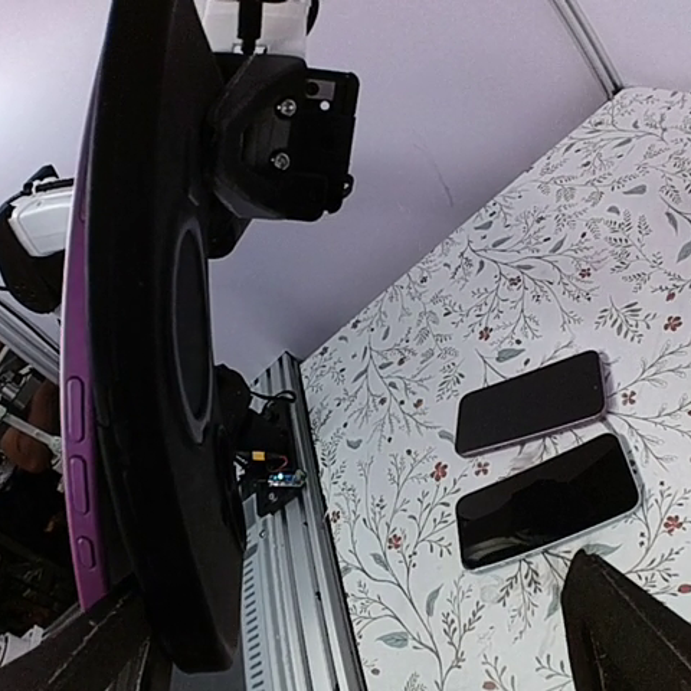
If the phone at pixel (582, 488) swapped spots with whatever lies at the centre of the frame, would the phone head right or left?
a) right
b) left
b
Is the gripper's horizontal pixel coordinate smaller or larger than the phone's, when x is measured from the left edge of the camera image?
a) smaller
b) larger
a
